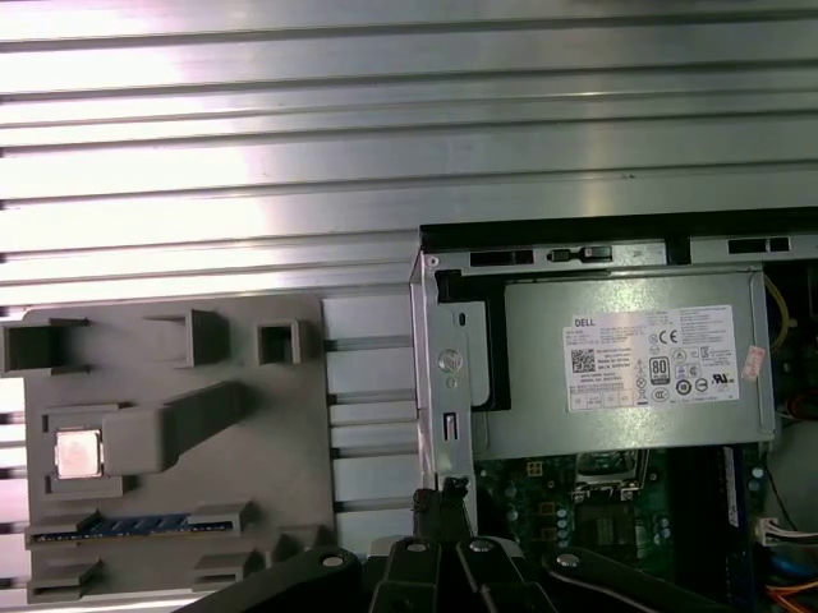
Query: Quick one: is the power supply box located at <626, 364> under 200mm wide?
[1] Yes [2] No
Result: 1
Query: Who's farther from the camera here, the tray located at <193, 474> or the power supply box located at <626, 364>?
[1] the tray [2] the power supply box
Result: 1
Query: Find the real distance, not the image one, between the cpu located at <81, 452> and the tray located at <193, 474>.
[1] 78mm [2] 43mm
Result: 1
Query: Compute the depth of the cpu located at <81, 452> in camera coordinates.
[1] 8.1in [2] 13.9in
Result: 2
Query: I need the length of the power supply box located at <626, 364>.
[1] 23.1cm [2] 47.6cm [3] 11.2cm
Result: 3
